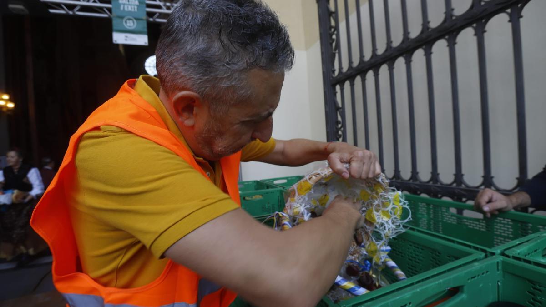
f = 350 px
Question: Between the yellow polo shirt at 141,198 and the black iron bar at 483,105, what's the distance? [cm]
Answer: 165

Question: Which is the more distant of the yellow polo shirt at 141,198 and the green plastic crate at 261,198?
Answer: green plastic crate

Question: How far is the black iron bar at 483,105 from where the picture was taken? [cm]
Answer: 167

